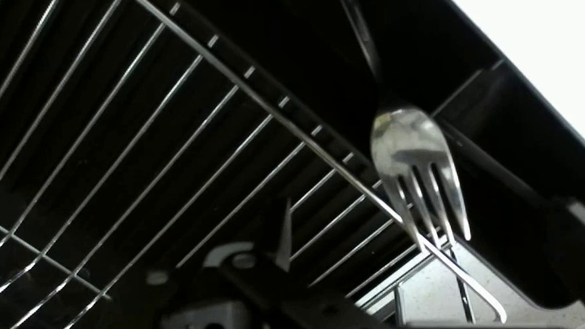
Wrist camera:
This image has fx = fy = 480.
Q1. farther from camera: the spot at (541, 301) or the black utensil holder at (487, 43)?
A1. the spot at (541, 301)

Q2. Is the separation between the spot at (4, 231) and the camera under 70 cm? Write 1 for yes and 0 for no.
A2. 1

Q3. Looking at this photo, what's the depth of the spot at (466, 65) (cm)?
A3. 16.2 cm

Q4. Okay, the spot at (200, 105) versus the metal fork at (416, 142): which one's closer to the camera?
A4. the metal fork at (416, 142)

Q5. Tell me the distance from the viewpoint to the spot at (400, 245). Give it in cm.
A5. 32.0 cm

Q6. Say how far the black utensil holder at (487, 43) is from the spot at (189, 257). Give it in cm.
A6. 25.2 cm

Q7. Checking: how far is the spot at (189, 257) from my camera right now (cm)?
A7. 34.1 cm

